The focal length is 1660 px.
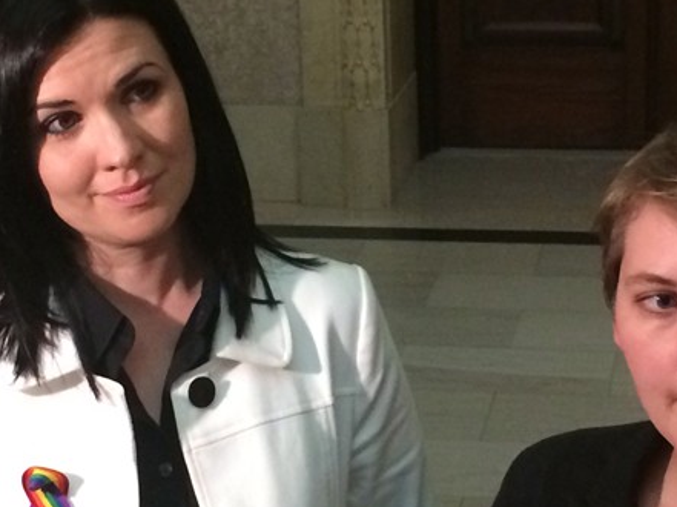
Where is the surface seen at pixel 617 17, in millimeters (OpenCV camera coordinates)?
(1071, -904, 6326)

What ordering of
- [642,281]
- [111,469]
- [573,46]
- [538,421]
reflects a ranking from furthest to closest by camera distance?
[573,46] > [538,421] > [111,469] > [642,281]

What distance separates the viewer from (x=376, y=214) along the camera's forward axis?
229 inches

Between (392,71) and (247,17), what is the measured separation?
0.54 meters

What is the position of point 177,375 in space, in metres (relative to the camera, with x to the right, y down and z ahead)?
(-0.17, 0.13, 1.79)

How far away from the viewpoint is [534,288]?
5.03 metres

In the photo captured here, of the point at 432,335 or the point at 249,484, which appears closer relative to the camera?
the point at 249,484

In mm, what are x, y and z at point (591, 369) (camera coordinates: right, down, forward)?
(677, 310, 4419)

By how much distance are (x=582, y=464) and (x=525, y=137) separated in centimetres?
513

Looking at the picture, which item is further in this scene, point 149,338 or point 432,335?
point 432,335

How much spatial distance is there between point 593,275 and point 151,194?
11.5 feet

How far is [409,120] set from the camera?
628cm

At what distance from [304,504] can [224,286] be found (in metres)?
0.26

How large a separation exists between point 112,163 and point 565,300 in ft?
11.0

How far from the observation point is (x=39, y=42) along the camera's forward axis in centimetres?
169

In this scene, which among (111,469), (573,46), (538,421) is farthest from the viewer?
(573,46)

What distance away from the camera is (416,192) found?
19.9 feet

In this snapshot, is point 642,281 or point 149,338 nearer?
point 642,281

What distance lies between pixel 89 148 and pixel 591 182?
4519 millimetres

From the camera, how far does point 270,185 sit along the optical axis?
19.6ft

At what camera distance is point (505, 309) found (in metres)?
4.88

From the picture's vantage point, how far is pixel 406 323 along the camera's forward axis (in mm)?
4804

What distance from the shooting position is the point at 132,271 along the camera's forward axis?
1825 mm
